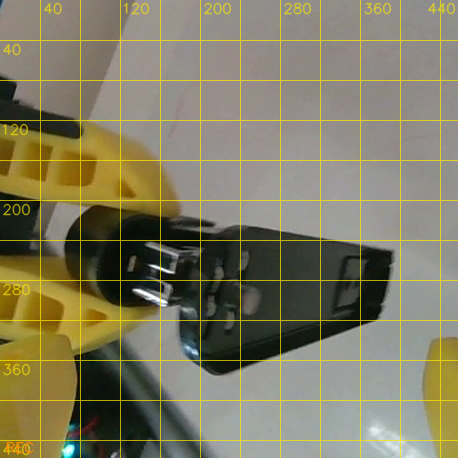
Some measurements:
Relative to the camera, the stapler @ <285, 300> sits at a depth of 16.0 centimeters.
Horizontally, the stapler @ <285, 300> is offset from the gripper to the right.
